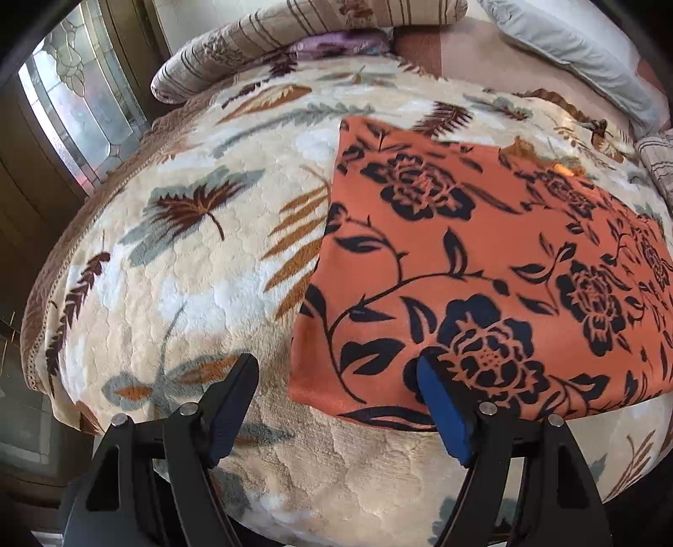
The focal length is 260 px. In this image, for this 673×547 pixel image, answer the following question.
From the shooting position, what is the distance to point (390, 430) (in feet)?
0.371

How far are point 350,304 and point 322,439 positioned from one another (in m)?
0.070

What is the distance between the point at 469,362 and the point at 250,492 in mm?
136

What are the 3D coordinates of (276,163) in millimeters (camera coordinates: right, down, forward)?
(-58, -123, 229)

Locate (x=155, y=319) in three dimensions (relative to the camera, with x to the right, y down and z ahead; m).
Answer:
(-0.130, 0.023, 0.153)

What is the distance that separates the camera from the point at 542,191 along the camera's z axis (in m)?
0.164

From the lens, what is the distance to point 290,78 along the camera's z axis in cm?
38.9

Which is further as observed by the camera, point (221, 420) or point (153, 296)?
point (153, 296)

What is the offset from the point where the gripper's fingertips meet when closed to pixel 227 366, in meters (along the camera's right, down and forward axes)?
(-0.061, 0.009, 0.002)

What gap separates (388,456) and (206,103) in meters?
0.619

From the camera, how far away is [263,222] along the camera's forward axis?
0.611ft

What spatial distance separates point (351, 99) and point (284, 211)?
257 mm

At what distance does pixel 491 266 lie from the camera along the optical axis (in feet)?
0.417

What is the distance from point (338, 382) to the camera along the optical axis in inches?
4.12

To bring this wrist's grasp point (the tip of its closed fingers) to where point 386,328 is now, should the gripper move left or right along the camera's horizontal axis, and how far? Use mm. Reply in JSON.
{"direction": "right", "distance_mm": 23}

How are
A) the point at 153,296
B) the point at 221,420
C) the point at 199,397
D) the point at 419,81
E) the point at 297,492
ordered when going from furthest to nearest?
the point at 419,81 > the point at 153,296 > the point at 199,397 > the point at 297,492 > the point at 221,420

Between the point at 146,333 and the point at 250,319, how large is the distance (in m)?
0.089

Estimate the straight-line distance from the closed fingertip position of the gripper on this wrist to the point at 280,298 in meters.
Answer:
0.048

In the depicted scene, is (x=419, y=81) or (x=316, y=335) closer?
(x=316, y=335)

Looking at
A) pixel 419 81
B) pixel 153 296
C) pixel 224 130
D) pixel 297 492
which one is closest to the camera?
pixel 297 492

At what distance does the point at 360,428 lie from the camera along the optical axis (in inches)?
4.54

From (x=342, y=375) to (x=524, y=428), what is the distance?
7.7cm

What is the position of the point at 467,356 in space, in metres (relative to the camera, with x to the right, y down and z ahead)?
(0.062, 0.032, 0.107)

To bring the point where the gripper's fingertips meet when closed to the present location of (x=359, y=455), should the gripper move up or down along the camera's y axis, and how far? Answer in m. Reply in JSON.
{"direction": "down", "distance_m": 0.049}

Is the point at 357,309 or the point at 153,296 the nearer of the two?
the point at 357,309

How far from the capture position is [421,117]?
276 mm

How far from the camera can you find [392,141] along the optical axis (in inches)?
7.45
